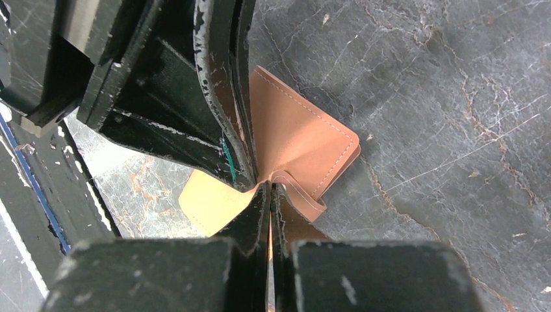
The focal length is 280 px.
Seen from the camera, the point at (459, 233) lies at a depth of 15.8 cm.
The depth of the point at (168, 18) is 8.4 cm.
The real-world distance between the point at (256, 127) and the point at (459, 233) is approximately 13.0 cm.
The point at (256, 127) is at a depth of 15.6 cm.
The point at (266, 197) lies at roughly 11.8 cm from the camera.
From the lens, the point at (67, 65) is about 9.6 cm away.
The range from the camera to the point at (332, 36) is 16.1 cm.
